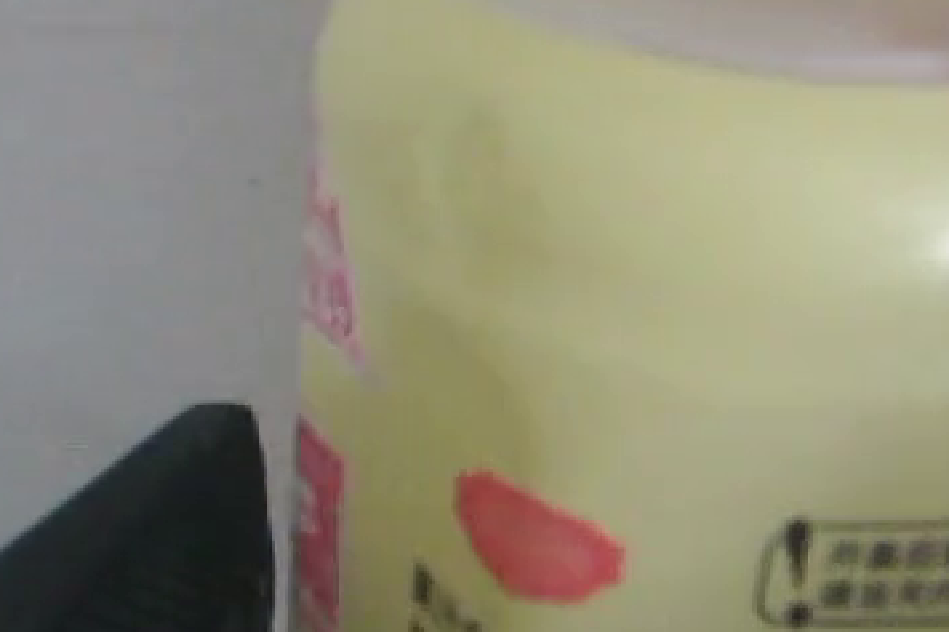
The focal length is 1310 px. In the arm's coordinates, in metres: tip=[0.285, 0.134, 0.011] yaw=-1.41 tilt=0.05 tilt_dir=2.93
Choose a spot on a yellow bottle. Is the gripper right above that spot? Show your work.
Yellow bottle: at (758, 177)
Spot straight below the gripper: (655, 496)
Offset right in the image: about 0.004 m
Offset up in the image: about 0.046 m
Image right, in the arm's axes = (cos(yaw), sin(yaw)) = (cos(-1.41), sin(-1.41)) = (0.160, -0.987)
Image up, in the arm's axes = (-sin(yaw), cos(yaw)) = (0.987, 0.160)
Move = offset right * image right + offset up * image up = 0.004 * (0.160, -0.987) + 0.046 * (0.987, 0.160) = (0.046, 0.003) m
New position = tip + move = (0.285, 0.134) + (0.046, 0.003) = (0.331, 0.137) m
Length of the move = sqrt(0.046^2 + 0.003^2) = 0.046 m
Lined up (within 0.02 m)? 0.046 >= 0.02, so no
